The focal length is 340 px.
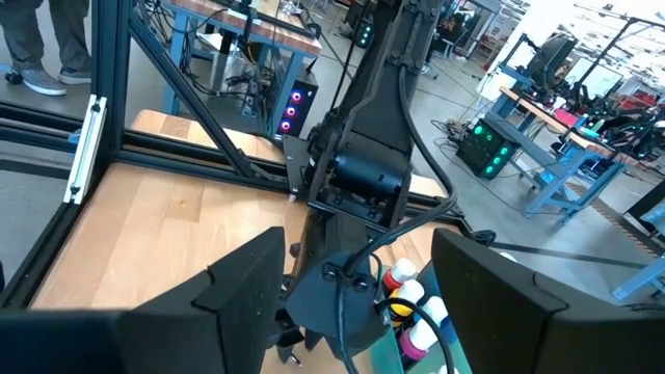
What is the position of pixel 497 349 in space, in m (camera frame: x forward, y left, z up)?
(0.073, -0.036, -0.036)

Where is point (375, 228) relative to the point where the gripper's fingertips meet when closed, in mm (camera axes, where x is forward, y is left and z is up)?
(169, -26, -17)

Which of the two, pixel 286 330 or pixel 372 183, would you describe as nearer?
pixel 372 183

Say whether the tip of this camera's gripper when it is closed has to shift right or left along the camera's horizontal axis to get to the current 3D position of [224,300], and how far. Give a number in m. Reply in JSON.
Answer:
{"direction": "left", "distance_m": 0.030}

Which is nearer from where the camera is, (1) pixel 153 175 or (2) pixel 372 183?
(2) pixel 372 183

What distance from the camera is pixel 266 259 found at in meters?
0.083

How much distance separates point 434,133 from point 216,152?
12.590 ft

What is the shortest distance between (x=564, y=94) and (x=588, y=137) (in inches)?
25.06

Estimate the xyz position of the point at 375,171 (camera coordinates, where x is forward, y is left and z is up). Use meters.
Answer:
(0.277, -0.037, 0.010)

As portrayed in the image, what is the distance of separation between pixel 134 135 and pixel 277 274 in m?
0.580

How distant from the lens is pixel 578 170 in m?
3.285

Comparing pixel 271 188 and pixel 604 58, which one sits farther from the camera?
pixel 604 58

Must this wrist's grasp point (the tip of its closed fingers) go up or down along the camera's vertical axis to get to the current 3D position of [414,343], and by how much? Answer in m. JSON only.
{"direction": "down", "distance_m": 0.161}

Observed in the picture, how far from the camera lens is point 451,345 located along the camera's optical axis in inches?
19.77

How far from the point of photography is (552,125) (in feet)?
10.044

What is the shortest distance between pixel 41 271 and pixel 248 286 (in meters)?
0.422

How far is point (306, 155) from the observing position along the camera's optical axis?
72.9cm

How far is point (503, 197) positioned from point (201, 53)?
3.133 meters

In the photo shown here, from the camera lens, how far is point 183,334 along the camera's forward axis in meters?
0.047

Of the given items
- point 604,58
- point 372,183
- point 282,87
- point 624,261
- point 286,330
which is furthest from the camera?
point 604,58

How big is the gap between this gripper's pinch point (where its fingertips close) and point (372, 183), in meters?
0.174

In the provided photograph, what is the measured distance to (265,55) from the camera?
2.641 m

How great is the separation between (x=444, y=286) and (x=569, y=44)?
4578 mm

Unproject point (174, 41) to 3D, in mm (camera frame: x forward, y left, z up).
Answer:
(1566, 731, 670)

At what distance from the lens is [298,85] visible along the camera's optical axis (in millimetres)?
2214

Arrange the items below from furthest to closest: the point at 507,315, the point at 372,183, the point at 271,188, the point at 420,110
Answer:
the point at 420,110 → the point at 271,188 → the point at 372,183 → the point at 507,315

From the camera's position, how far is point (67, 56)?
1.995m
